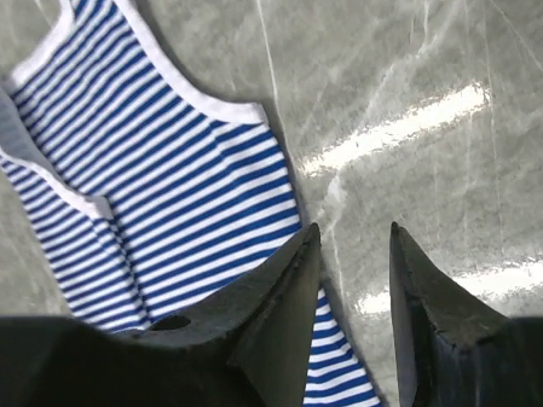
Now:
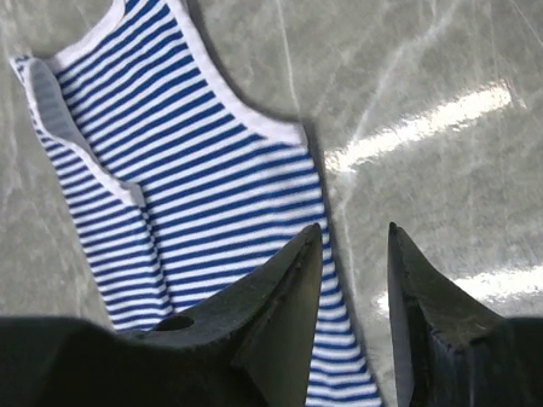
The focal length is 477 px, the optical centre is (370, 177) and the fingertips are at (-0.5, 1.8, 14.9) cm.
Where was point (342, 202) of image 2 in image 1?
[330, 223]
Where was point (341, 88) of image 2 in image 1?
[329, 106]
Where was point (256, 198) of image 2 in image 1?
[231, 202]
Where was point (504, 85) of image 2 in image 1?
[500, 105]
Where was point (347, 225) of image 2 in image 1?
[337, 246]
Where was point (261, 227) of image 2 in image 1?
[240, 231]
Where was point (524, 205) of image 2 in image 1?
[520, 227]
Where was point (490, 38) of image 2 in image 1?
[484, 57]
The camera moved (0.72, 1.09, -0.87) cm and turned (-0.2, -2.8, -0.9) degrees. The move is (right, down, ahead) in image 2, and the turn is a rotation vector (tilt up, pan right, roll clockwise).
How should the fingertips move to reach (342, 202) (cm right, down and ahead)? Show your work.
Same point in image 1: (330, 223)
Lens distortion: small
Corrected for the turn = (330, 223) rotated by (0.2, 2.8, 0.9) degrees = (353, 221)
Shift in y = 221 - 202 = 19 px
Pixels from centre = 221 - 177 = 44 px
Depth = (focal length · move down - pixels from centre · move ahead) / shift = (477 · 1.09 - 44 · (-0.87)) / 19 = (519.93 - (-38.28)) / 19 = 558.21 / 19 = 29.4 cm
Right of the camera = (x - centre x) · depth / focal length = (342 - 370) · 29.4 / 477 = -1.7 cm
Down from the camera = (y - centre y) · depth / focal length = (202 - 177) · 29.4 / 477 = 1.5 cm
Offset = (right, down, depth) - fingertips = (-1.7, 1.5, 29.4) - (-0.5, 1.8, 14.9) = (-1.2, -0.3, 14.5) cm
Between the fingers? no
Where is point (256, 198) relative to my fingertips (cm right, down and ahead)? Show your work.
Same point in image 1: (231, 202)
Lens distortion: small
Corrected for the turn = (231, 202) rotated by (0.2, 2.8, 0.9) degrees = (256, 198)
Shift in x = 256 - 256 = 0 px, too small to triangulate
Estimated depth ≈ 32.3 cm
Right of the camera = (x - centre x) · depth / focal length = (256 - 370) · 32.3 / 477 = -7.7 cm
Down from the camera = (y - centre y) · depth / focal length = (198 - 177) · 32.3 / 477 = 1.4 cm
Offset = (right, down, depth) - fingertips = (-7.7, 1.4, 32.3) - (-0.5, 1.8, 14.9) = (-7.2, -0.4, 17.4) cm
Between the fingers? no
